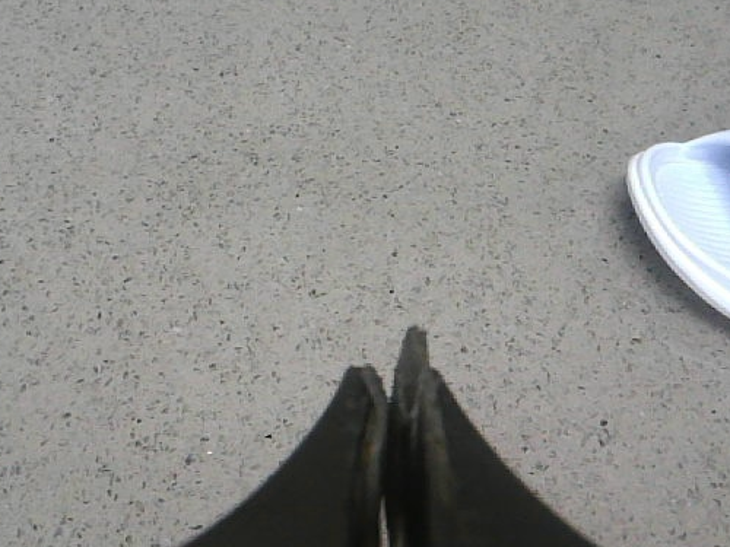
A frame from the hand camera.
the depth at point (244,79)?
376 mm or so.

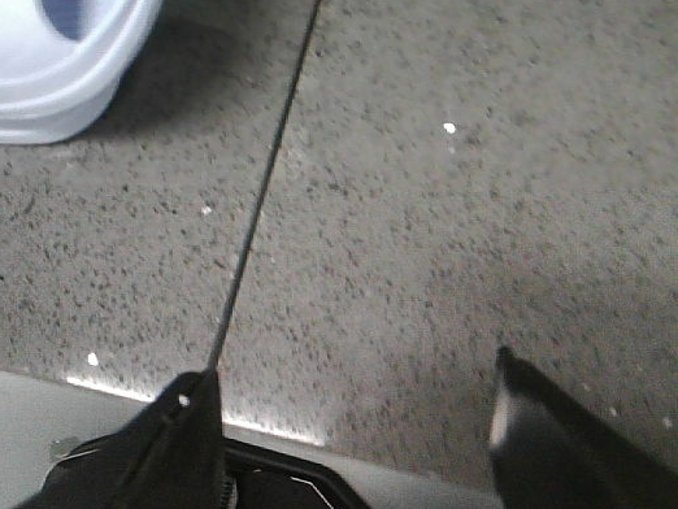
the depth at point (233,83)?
295 mm or so.

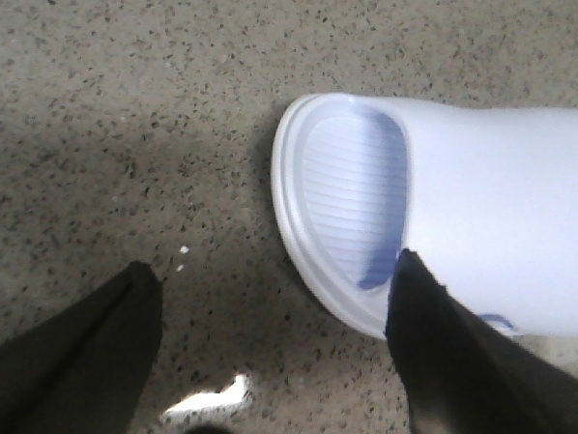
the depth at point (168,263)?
182 mm or so.

